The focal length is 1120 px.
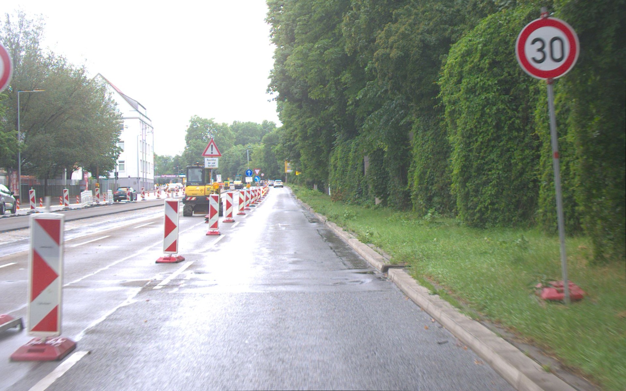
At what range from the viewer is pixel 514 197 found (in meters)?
26.1

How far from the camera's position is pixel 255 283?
59.9 ft

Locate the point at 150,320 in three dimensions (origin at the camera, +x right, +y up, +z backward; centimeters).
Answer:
(-186, -148, -1297)

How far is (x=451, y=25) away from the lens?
31.9 metres

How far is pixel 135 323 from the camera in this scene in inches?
502

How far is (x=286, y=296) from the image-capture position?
51.8 feet

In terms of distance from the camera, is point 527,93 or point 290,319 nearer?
point 290,319

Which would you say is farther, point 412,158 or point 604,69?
point 412,158

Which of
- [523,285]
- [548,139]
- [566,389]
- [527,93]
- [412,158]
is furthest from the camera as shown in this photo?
[412,158]

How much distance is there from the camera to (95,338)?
37.1 feet

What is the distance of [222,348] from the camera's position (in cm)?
1056

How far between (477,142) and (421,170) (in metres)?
11.5

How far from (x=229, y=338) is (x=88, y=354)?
1619 millimetres

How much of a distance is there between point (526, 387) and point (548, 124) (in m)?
15.0

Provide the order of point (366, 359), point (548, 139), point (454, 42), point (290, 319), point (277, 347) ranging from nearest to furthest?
point (366, 359) → point (277, 347) → point (290, 319) → point (548, 139) → point (454, 42)

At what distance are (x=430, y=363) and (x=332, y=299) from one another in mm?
5788

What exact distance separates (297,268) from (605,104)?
28.0 feet

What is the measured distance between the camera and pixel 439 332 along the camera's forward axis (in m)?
11.5

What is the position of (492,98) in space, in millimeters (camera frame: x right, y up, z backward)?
(4268, 2183, -26287)

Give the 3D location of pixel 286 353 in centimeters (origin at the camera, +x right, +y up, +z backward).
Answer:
(-23, -148, -1027)

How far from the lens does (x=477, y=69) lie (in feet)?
87.5

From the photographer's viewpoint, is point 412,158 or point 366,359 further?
point 412,158

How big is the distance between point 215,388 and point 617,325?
350cm
